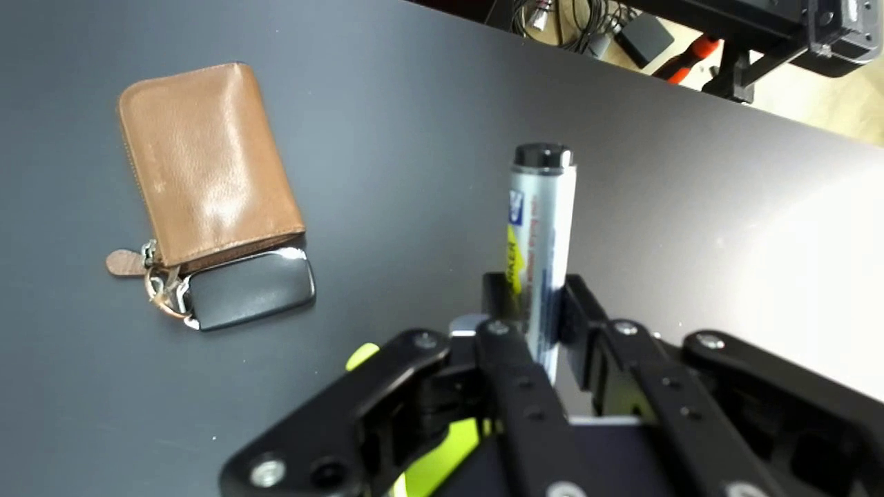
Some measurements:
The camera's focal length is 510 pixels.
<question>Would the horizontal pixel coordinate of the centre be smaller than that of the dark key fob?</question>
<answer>no</answer>
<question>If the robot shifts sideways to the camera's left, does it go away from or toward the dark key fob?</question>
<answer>toward</answer>
